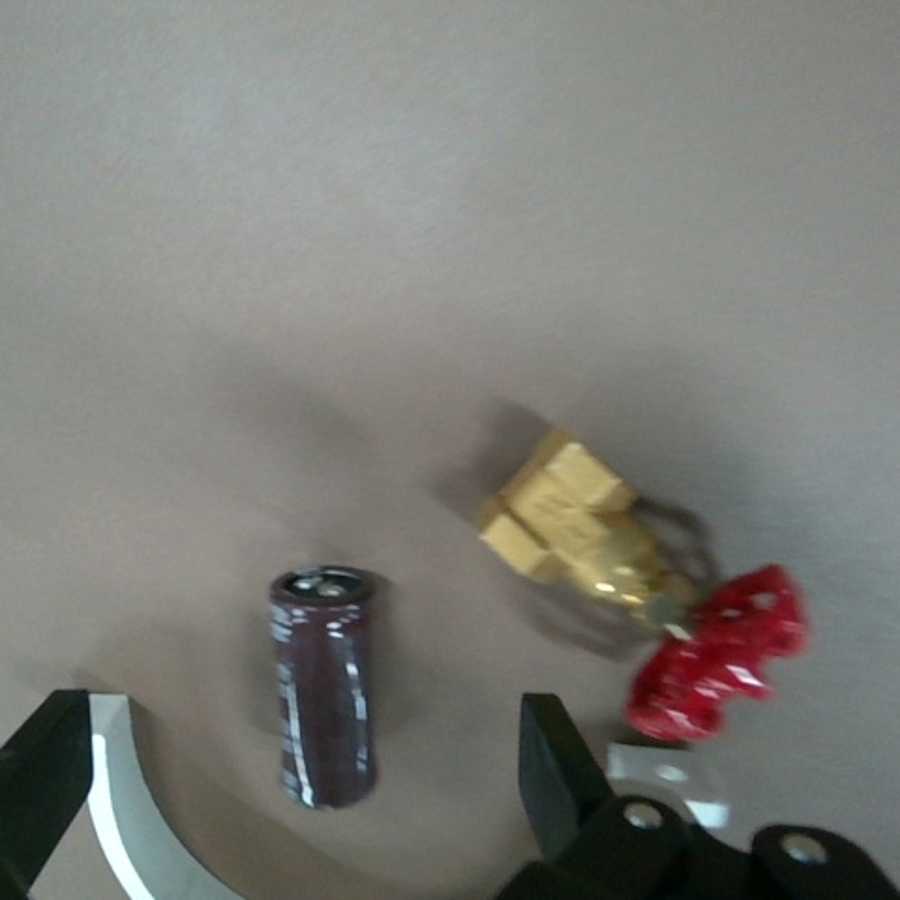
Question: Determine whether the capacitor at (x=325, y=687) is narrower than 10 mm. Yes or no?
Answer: No

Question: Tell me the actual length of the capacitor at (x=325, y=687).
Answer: around 66 mm

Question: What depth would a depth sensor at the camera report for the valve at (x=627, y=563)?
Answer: The depth is 179 mm.

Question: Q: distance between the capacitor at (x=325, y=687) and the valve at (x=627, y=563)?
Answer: They're about 85 mm apart.

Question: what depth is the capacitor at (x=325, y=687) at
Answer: Depth: 196 mm.

